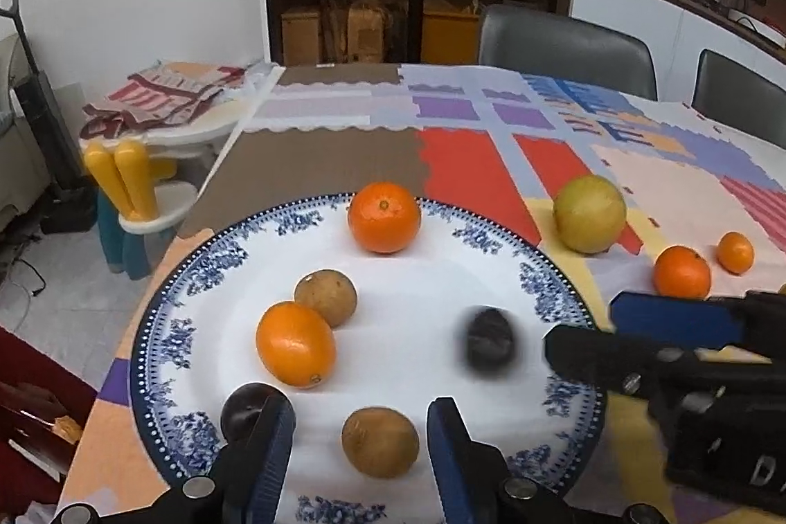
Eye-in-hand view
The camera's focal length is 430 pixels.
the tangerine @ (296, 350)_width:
1.3 inches
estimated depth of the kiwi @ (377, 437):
5.3 inches
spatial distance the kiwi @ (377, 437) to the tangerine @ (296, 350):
1.8 inches
